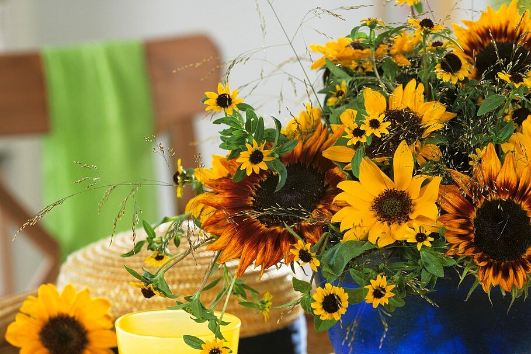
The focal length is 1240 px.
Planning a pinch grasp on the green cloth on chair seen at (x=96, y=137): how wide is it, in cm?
approx. 15.2 centimeters
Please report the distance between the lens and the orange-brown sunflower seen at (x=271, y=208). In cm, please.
approx. 74.2 centimeters
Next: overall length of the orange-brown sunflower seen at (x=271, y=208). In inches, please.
approx. 4.3 inches
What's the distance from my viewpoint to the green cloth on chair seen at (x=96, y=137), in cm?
approx. 180.9 centimeters
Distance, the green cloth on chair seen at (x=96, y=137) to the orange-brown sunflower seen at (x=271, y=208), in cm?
approx. 111.5 centimeters
